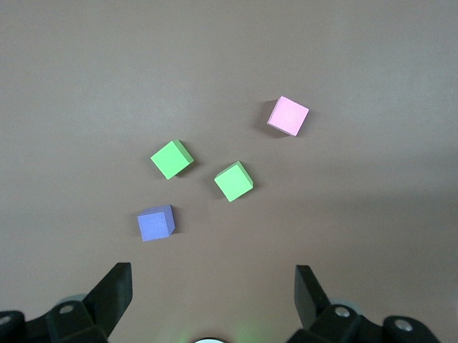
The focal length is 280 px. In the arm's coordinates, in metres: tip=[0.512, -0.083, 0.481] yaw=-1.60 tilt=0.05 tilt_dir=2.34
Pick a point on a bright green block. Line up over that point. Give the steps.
Bright green block: at (234, 181)
Spot straight below the gripper: (233, 179)
Error right in the image ~ 0.002 m
Error up in the image ~ -0.005 m
Image right, in the arm's axes = (cos(yaw), sin(yaw)) = (cos(-1.60), sin(-1.60)) = (-0.029, -1.000)
Image up, in the arm's axes = (-sin(yaw), cos(yaw)) = (1.000, -0.029)
Move = error right * image right + error up * image up = 0.002 * (-0.029, -1.000) + (-0.005) * (1.000, -0.029) = (-0.005, -0.002) m
Goal = tip + move = (0.512, -0.083) + (-0.005, -0.002) = (0.507, -0.085) m
Length of the move = sqrt((-0.005)**2 + (-0.002)**2) = 0.005 m
Lined up to begin with (within 0.02 m)? 0.005 < 0.02, so yes
